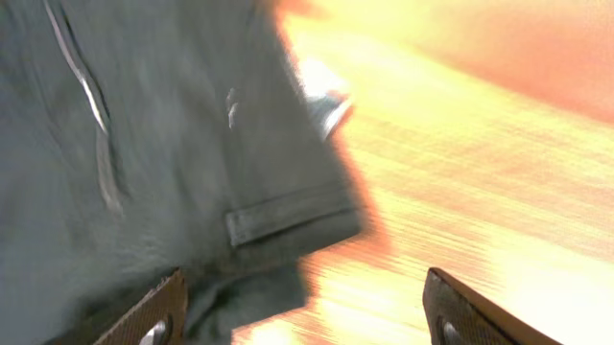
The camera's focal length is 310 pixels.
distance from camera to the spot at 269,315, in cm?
16 cm
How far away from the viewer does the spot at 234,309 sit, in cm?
17 cm
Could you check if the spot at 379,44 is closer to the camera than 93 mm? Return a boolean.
False
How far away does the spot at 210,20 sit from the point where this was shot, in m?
0.21 m
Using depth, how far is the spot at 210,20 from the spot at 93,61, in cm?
8 cm
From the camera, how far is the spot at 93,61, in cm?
20 cm
